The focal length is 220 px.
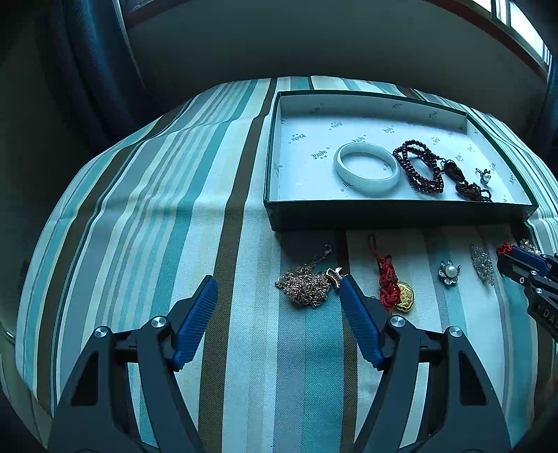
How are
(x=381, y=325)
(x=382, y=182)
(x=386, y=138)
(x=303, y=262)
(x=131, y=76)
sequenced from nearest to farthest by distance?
1. (x=381, y=325)
2. (x=303, y=262)
3. (x=382, y=182)
4. (x=386, y=138)
5. (x=131, y=76)

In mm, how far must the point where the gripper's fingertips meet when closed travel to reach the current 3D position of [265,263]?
25

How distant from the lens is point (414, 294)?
0.409 ft

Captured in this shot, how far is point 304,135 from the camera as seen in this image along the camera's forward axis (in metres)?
0.240

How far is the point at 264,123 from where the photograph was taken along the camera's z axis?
273 mm

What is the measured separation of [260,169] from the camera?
21.3 cm

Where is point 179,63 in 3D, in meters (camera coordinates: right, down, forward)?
(-0.363, -0.595, 0.554)

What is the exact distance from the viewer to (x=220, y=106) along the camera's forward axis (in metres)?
0.372

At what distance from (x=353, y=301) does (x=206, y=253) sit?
0.116 metres

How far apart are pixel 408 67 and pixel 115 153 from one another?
908 millimetres

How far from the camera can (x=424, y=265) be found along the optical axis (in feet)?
0.446

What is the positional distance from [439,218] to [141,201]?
296 mm

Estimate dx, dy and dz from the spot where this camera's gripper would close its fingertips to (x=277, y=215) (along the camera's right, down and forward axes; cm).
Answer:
(-0.1, -4.1, 1.7)

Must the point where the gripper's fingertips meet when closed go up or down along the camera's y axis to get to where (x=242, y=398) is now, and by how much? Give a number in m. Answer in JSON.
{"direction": "down", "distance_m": 0.072}

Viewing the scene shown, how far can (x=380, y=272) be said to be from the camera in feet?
0.451

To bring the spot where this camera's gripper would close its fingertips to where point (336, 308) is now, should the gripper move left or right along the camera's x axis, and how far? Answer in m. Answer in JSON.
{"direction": "right", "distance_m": 0.038}

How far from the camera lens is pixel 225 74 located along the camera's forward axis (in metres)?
0.610

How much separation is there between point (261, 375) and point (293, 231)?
4.22 inches

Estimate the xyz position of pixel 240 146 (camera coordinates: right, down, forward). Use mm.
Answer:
(-46, -94, 242)

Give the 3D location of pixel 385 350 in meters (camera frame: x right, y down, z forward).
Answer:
(0.039, 0.045, 0.062)

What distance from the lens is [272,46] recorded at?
20.72 inches

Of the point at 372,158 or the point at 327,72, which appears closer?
the point at 372,158

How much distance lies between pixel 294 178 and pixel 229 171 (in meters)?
0.070

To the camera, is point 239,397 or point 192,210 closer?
point 239,397

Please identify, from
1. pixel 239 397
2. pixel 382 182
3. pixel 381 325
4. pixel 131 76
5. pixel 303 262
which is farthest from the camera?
pixel 131 76

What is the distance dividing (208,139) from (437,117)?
36.0 centimetres

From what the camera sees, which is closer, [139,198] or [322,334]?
[322,334]
